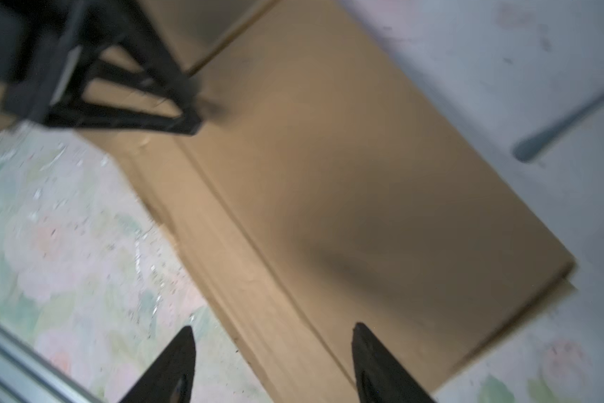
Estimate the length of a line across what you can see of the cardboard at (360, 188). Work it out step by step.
True size ≈ 20.7 cm
Endpoints: (207, 298), (450, 125)
Size in pixels = √((450 - 207)² + (298 - 125)²) = 298 px
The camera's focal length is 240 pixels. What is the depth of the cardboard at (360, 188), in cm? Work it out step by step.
Depth = focal length × true size / size in pixels = 240 × 20.7 / 298 = 16.7 cm
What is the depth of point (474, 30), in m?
0.219
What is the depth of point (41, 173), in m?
0.279
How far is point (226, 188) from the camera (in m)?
0.180
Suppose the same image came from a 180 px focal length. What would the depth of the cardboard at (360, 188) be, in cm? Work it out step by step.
Depth = focal length × true size / size in pixels = 180 × 20.7 / 298 = 12.5 cm
